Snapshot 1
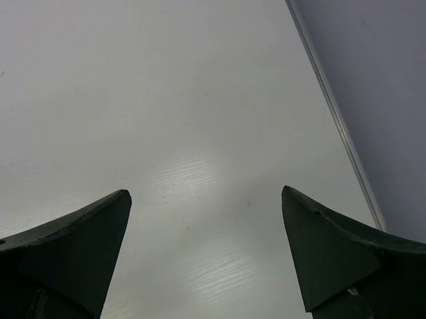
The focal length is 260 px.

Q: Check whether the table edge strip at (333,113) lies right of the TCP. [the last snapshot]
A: Yes.
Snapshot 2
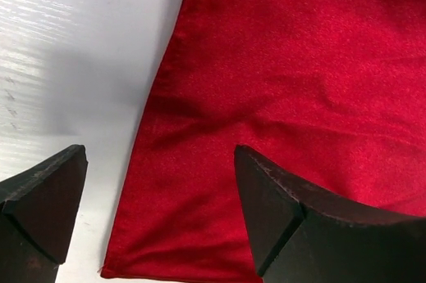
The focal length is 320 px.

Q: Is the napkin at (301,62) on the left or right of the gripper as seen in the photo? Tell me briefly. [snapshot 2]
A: Right!
